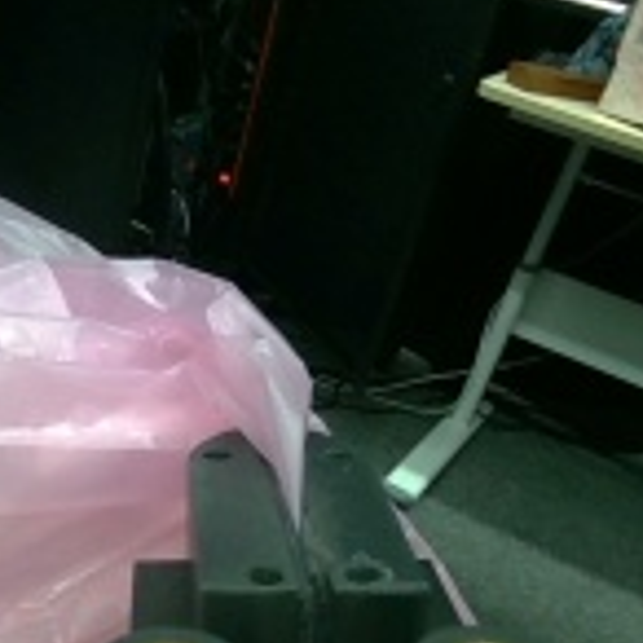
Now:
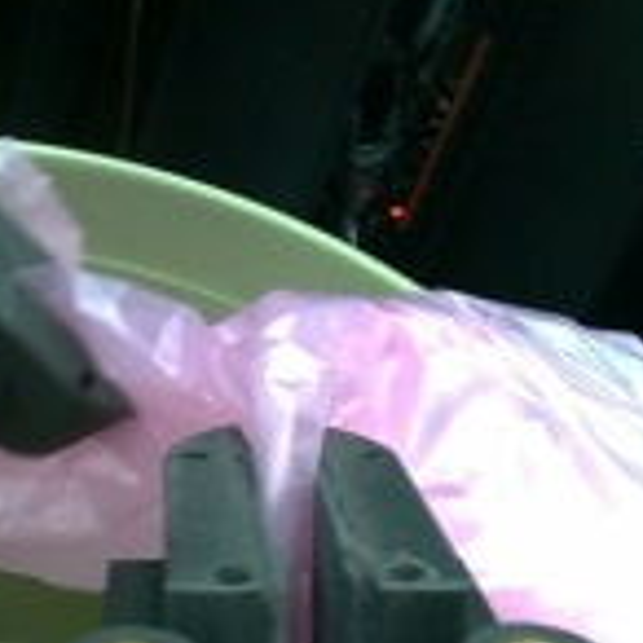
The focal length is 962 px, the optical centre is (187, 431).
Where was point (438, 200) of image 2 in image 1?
[261, 161]
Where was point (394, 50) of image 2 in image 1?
[191, 20]
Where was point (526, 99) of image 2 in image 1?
[324, 50]
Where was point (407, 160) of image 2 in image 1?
[224, 126]
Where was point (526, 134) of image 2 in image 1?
[330, 84]
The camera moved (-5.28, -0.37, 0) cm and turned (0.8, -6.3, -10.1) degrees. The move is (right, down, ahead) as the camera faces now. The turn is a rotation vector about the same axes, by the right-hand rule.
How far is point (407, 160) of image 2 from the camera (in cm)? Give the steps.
Same point in image 1: (224, 126)
Lens distortion: small
Without the rotation = (224, 126) rotated by (-0.8, 6.3, 10.1) degrees = (382, 157)
Disparity in x = 382 − 407 = -25 px
Pixels from centre = 382 − 187 = 195 px
Depth = (focal length × move right − pixels from centre × move ahead) ÷ disparity = (962 × (-5.28) − 195 × 0) ÷ (-25) = (-5079.36 − 0) ÷ (-25) = -5079.36 ÷ (-25) = 203.2 cm
